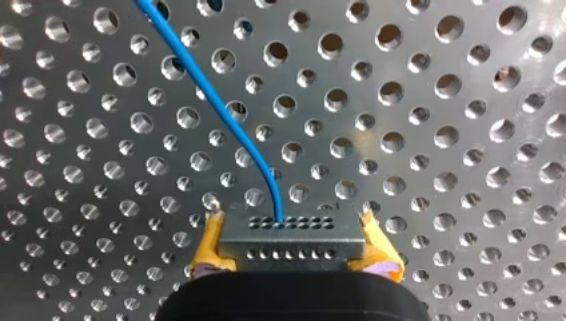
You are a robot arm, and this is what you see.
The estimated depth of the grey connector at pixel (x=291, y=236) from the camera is 11 cm.
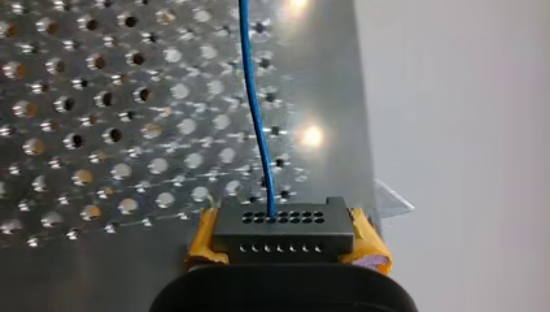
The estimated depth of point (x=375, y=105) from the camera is 26 cm.
